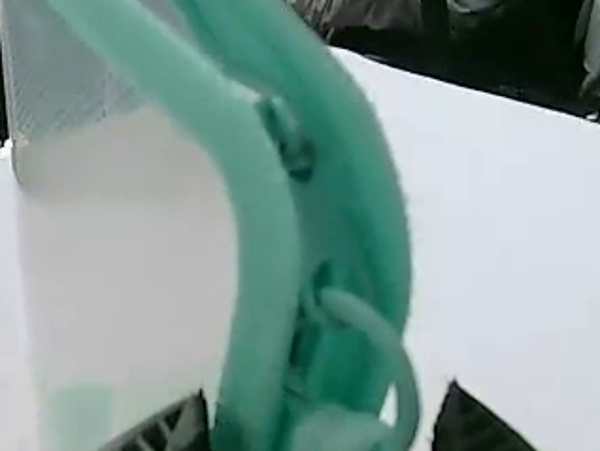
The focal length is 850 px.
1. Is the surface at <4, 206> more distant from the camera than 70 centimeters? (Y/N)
N
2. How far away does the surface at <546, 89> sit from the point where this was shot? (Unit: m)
2.020 meters
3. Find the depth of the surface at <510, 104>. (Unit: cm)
70.8 centimeters
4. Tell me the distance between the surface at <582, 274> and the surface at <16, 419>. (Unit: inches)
12.0 inches
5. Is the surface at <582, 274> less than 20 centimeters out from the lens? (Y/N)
N
